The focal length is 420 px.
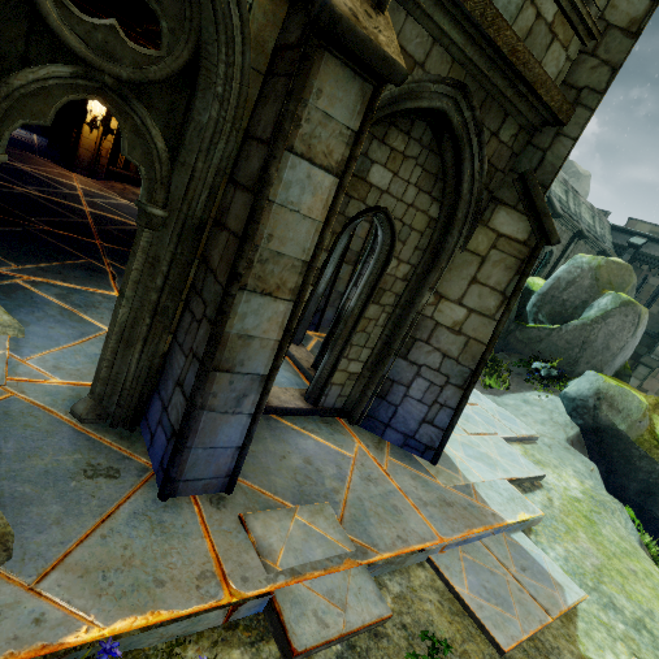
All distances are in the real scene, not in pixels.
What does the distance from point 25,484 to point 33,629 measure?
3.77 feet

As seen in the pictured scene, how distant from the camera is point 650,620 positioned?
18.5ft

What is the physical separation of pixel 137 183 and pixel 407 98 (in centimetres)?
1435

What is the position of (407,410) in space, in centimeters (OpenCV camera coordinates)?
(116, 122, 628)

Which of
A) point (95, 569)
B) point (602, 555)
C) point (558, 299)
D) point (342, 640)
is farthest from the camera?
point (558, 299)

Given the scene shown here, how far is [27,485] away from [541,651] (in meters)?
5.08

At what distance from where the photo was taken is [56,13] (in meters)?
2.62

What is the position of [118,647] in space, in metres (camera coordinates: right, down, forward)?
(-1.34, 2.02, 2.53)

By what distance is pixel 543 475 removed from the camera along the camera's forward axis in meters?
8.10

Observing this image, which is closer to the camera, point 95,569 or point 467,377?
point 95,569

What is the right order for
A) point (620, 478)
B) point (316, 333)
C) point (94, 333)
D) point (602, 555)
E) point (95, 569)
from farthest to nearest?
point (620, 478)
point (316, 333)
point (602, 555)
point (94, 333)
point (95, 569)

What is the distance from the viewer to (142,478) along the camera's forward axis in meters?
3.66

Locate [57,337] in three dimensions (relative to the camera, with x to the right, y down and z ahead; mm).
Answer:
(-3384, 99, 5037)

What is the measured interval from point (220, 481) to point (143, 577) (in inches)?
43.0

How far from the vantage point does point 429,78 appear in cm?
413

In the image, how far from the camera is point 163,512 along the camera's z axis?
3.44 meters

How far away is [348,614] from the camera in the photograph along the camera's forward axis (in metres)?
3.42

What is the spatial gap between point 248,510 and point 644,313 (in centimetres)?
1420

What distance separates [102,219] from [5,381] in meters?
7.84

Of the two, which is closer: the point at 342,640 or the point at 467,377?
the point at 342,640

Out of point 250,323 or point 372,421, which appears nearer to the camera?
point 250,323

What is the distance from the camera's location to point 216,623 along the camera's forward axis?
9.86ft

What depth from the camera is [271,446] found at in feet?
16.3
